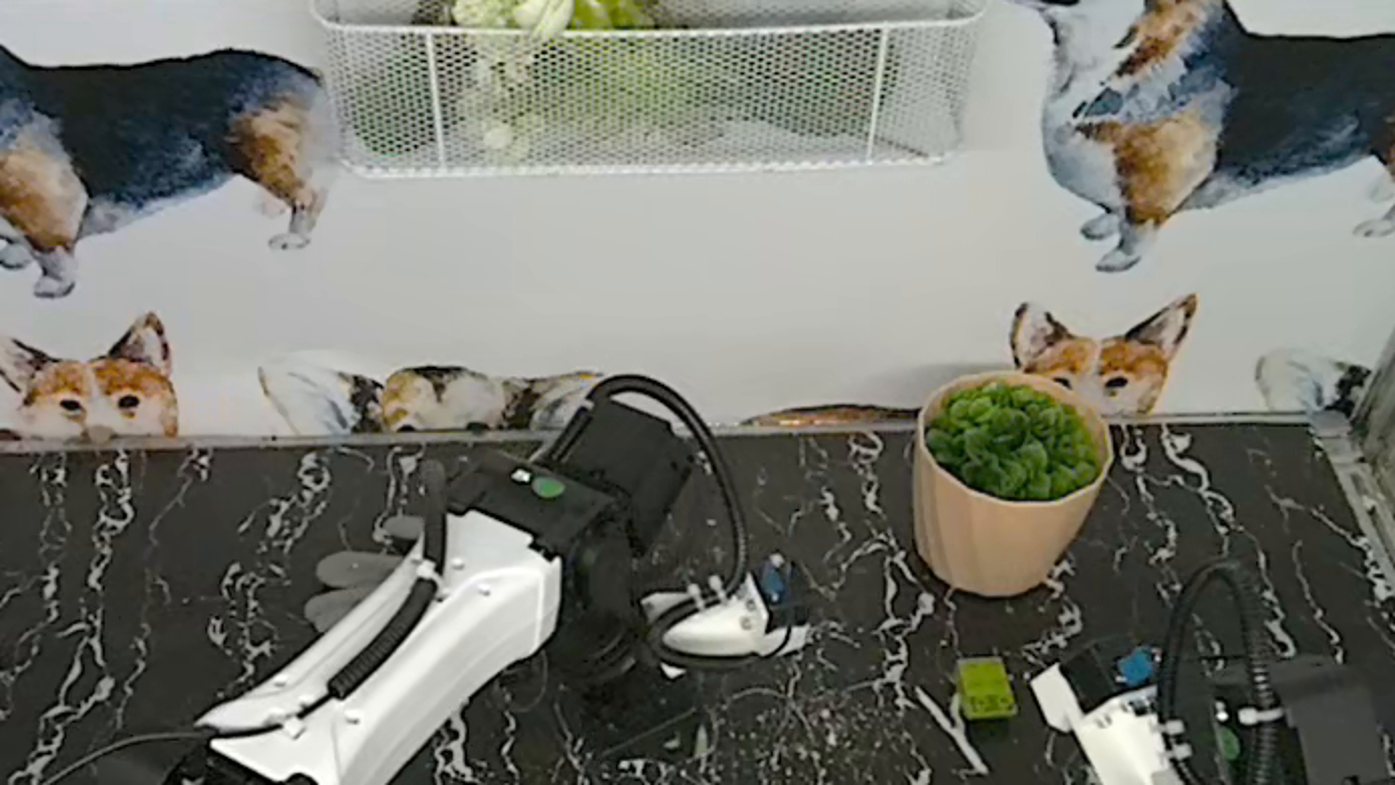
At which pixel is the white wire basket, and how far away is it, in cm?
(780, 33), 86.0 cm
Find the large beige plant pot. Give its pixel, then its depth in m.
(1011, 465), 1.067 m
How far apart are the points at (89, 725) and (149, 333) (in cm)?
33.5
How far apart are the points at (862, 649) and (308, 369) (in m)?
0.517
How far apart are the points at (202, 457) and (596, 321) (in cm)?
34.4
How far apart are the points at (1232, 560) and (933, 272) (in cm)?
32.2
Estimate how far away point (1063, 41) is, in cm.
103.4
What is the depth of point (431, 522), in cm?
65.6
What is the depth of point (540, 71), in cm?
87.6
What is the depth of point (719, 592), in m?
0.824
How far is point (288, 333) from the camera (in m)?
1.217
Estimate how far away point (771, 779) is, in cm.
103.3
